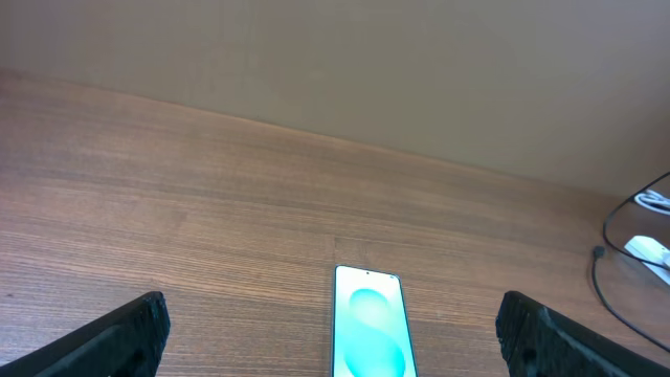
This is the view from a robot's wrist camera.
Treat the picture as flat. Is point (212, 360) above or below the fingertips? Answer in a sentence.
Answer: Point (212, 360) appears below the fingertips in the picture.
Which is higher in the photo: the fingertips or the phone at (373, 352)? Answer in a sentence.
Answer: The fingertips are higher in the photo.
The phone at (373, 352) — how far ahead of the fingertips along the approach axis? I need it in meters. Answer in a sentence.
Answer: Moving straight along its axis, the tool tip reaches the level of the phone at (373, 352) after 0.118 m.
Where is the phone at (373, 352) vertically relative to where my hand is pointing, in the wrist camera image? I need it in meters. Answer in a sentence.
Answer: In the gripper's frame, the phone at (373, 352)'s up/down displacement from the approach line is 0.168 m down.
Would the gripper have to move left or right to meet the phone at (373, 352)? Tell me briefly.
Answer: Measured against the claw, the phone at (373, 352) lies right.
